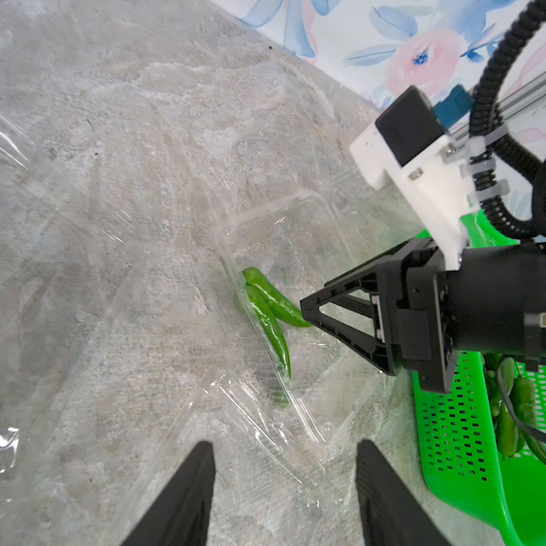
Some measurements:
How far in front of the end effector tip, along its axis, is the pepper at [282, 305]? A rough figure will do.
It's 7 inches.
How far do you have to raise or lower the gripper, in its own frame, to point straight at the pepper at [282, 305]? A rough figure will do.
In the gripper frame, the vertical correction needed to align with the pepper at [282, 305] is 2 inches down.
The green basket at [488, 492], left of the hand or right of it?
Right, no doubt.
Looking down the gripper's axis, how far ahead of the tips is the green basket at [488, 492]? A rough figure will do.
Estimated 4 inches.
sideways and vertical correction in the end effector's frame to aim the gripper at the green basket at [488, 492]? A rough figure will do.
It's 7 inches to the right and 8 inches down.
